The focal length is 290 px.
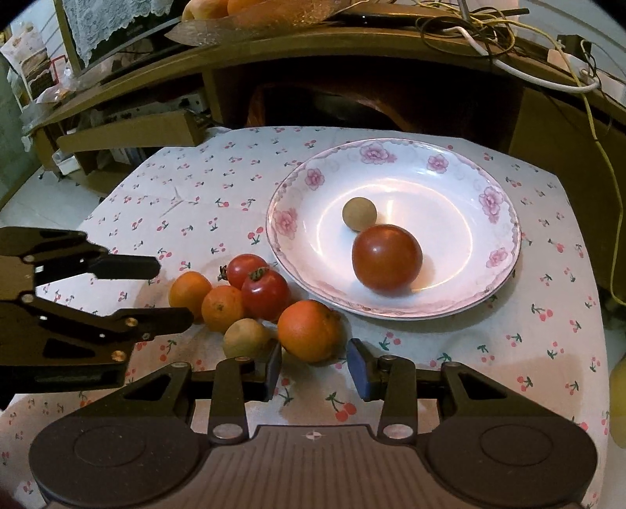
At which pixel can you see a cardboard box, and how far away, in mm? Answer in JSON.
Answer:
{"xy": [129, 135], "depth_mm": 409}

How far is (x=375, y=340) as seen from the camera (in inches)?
6.70

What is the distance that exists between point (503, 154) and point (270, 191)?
267 millimetres

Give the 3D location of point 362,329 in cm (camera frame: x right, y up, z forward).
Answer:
(2.9, -3.3, 17.6)

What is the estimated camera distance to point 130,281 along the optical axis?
22.8 centimetres

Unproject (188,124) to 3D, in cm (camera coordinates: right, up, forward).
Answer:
(-17.9, 21.3, 34.2)

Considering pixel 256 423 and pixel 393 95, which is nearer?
pixel 256 423

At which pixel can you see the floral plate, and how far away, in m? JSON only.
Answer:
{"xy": [285, 219], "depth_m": 0.212}

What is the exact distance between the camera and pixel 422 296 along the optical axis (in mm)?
173

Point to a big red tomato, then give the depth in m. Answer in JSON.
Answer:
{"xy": [387, 258], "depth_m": 0.161}

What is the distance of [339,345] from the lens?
166 millimetres

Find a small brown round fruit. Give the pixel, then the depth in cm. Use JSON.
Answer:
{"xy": [359, 214], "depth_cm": 20.3}

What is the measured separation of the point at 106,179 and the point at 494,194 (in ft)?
3.027

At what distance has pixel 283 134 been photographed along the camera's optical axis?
0.342 m

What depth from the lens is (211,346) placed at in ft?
0.604

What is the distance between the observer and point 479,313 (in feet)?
0.552

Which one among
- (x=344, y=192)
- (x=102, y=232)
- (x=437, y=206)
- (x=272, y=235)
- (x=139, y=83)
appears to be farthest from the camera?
(x=139, y=83)

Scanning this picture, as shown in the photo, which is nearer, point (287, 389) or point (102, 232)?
point (287, 389)

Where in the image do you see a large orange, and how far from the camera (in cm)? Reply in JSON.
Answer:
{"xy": [310, 331], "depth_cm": 15.0}

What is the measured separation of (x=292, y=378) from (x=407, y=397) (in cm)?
10.6

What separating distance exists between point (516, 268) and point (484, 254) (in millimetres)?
38

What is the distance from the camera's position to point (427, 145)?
23.0cm
